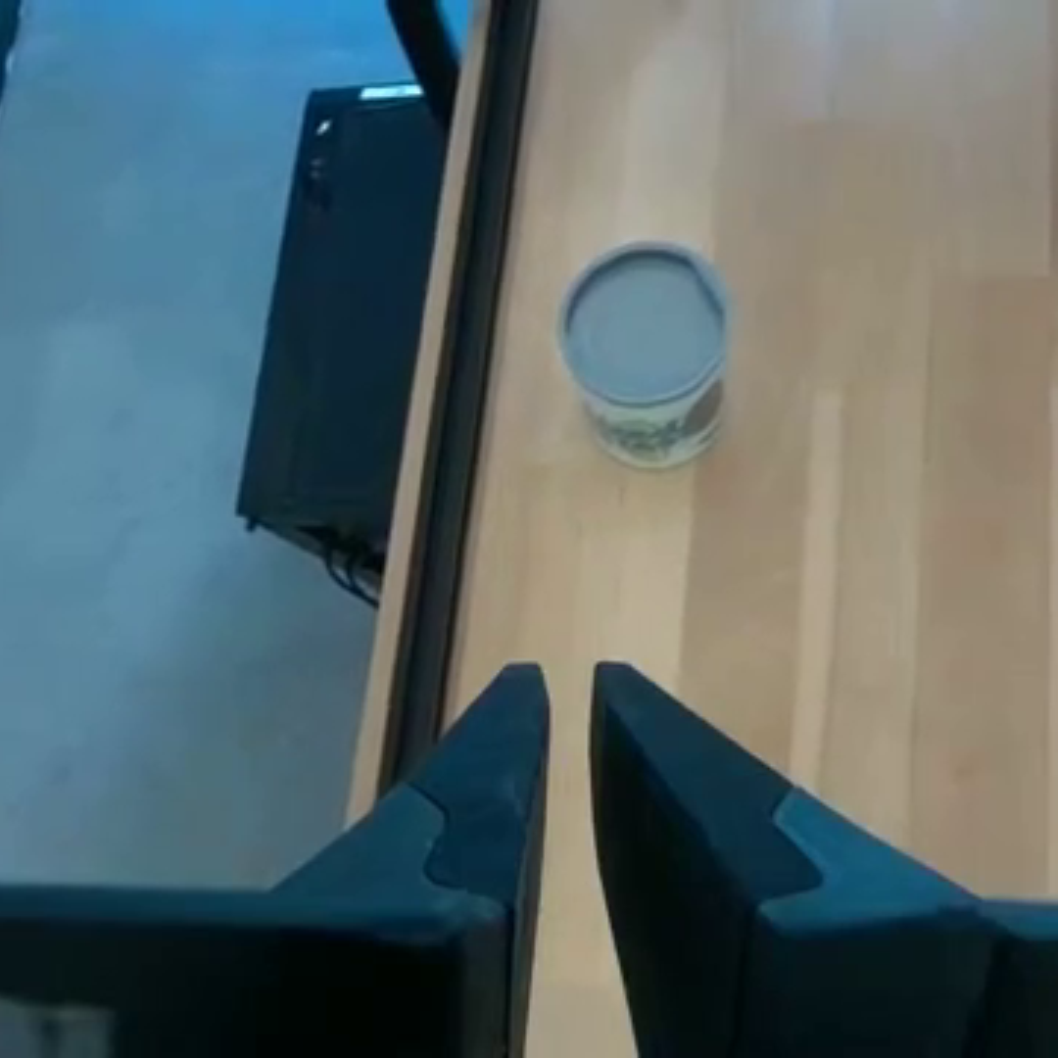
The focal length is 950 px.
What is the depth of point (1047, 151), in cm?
41.7
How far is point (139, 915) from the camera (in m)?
0.035
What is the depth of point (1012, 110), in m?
0.425
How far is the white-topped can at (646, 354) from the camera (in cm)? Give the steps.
Real span ≈ 6.1 cm
Endpoints: (561, 347), (725, 361)
Span in the image = √((725 − 561)² + (361 − 347)²) = 165 px
Distance from the camera = focal length × real span ÷ span in the image = 950 × 6.1 ÷ 165 = 35.1 cm
